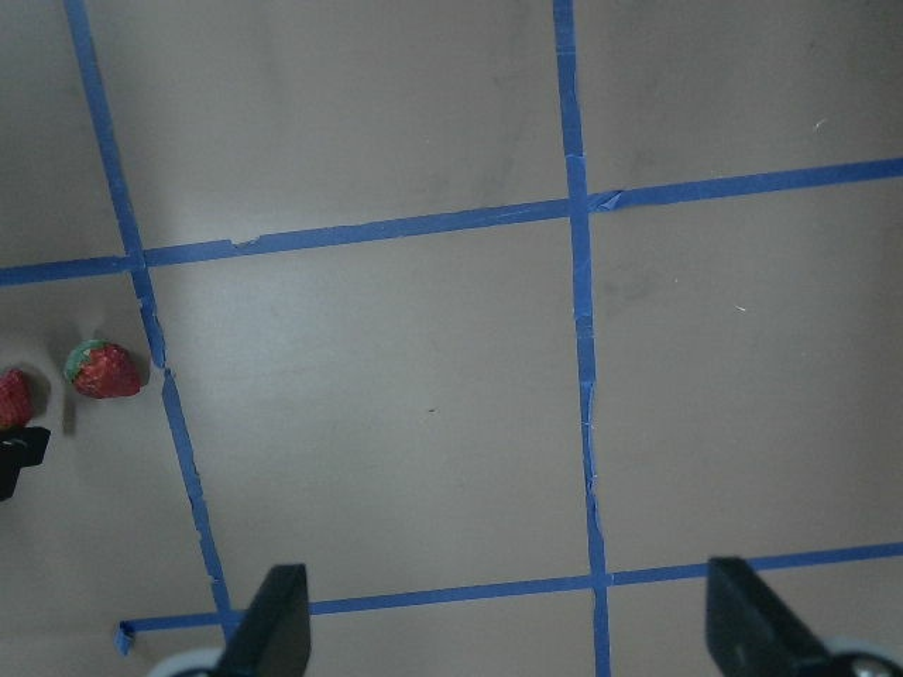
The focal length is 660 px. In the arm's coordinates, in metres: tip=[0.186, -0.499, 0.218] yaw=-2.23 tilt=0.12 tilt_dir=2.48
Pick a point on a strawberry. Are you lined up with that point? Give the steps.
Strawberry: at (102, 373)
Where the gripper would land: (478, 356)
Offset right in the picture ≈ -0.200 m
Offset up in the picture ≈ 0.002 m
Picture right, in the arm's axes = (cos(yaw), sin(yaw)) = (cos(-2.23), sin(-2.23)) = (-0.612, -0.790)
Picture up, in the arm's axes = (-sin(yaw), cos(yaw)) = (0.790, -0.612)
Move = offset right × picture right + offset up × picture up = -0.200 × (-0.612, -0.790) + 0.002 × (0.790, -0.612) = (0.124, 0.157) m
Goal = tip + move = (0.186, -0.499) + (0.124, 0.157) = (0.310, -0.342) m
Length of the move = √(0.124² + 0.157²) = 0.200 m
Lined up (within 0.02 m)? 0.200 ≥ 0.02, so no
